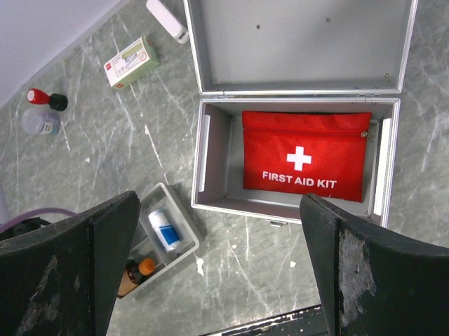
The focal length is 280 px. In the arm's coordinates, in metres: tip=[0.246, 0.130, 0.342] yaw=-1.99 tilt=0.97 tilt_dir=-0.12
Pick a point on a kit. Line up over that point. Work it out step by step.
Kit: pixel (321, 57)
Where the gripper would land: (304, 182)
Gap right in the picture ≈ 0.032 m
Gap up in the picture ≈ 0.160 m
Picture right, in the arm's axes = (cos(yaw), sin(yaw)) = (cos(-1.99), sin(-1.99)) = (-0.407, -0.913)
Picture up, in the arm's axes = (-sin(yaw), cos(yaw)) = (0.913, -0.407)
Move = gap right × picture right + gap up × picture up = 0.032 × (-0.407, -0.913) + 0.160 × (0.913, -0.407) = (0.133, -0.094) m
Target = tip + move = (0.246, 0.130) + (0.133, -0.094) = (0.379, 0.036) m
Distance to move = √(0.133² + (-0.094)²) = 0.163 m
Lined up before moving (within 0.02 m)? 0.163 ≥ 0.02, so no
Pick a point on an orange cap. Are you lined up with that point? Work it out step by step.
Orange cap: pixel (147, 266)
Where the gripper would land: (304, 182)
Gap right in the picture ≈ -0.293 m
Gap up in the picture ≈ -0.168 m
Picture right, in the arm's axes = (cos(yaw), sin(yaw)) = (cos(-1.99), sin(-1.99)) = (-0.407, -0.913)
Picture up, in the arm's axes = (-sin(yaw), cos(yaw)) = (0.913, -0.407)
Move = gap right × picture right + gap up × picture up = -0.293 × (-0.407, -0.913) + (-0.168) × (0.913, -0.407) = (-0.034, 0.336) m
Target = tip + move = (0.246, 0.130) + (-0.034, 0.336) = (0.212, 0.466) m
Distance to move = √((-0.034)² + 0.336²) = 0.338 m
Lined up (within 0.02 m)? 0.338 ≥ 0.02, so no
